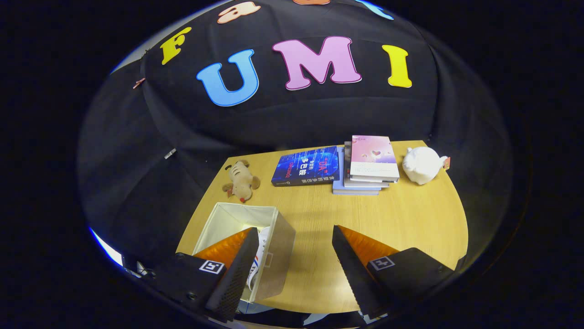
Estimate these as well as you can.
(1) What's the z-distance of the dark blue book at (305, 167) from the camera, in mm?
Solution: Looks like 587 mm.
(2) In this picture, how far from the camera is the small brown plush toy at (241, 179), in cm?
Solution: 62.0 cm from the camera.
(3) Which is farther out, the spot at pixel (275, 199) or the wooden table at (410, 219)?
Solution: The farther one is the spot at pixel (275, 199).
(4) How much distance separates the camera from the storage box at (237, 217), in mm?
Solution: Roughly 429 mm from the viewpoint.
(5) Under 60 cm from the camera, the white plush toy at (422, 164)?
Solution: Yes.
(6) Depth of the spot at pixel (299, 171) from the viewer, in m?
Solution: It's about 0.576 m away.
